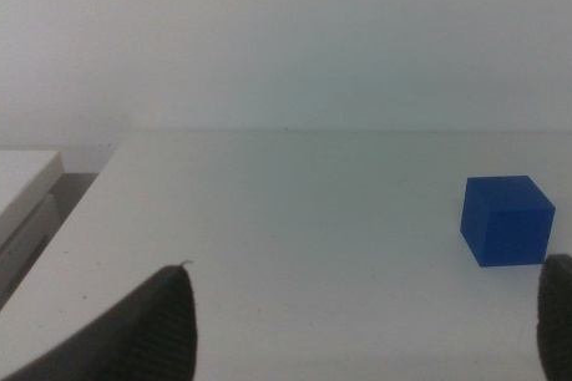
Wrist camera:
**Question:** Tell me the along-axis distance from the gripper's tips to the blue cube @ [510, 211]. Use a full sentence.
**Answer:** Along where the gripper points, the separation between its tips and the blue cube @ [510, 211] is 26.6 centimeters.

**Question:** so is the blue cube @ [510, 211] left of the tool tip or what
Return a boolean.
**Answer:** false

